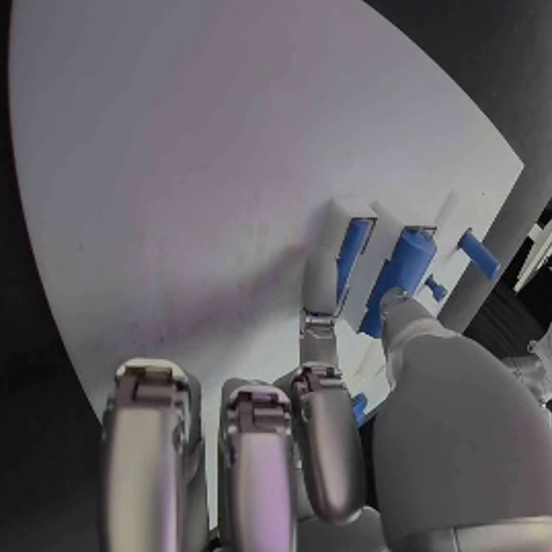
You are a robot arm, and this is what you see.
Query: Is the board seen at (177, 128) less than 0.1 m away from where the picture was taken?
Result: Yes
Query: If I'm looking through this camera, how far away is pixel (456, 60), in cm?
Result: Approximately 11.6 cm.
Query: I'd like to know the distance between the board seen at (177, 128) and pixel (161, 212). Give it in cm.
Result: It's about 2.2 cm.
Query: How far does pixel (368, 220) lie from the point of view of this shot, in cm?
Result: The depth is 12.7 cm.
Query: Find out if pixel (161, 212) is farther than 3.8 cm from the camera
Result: Yes
